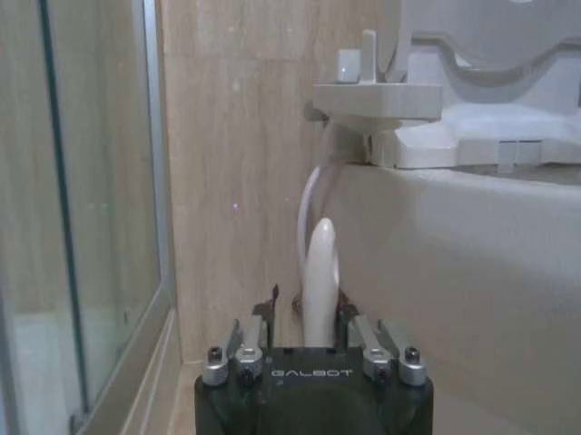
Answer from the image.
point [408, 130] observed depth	46.0 centimetres
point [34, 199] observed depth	31.8 centimetres
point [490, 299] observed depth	31.6 centimetres
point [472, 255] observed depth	33.0 centimetres
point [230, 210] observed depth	69.1 centimetres
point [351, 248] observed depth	51.3 centimetres
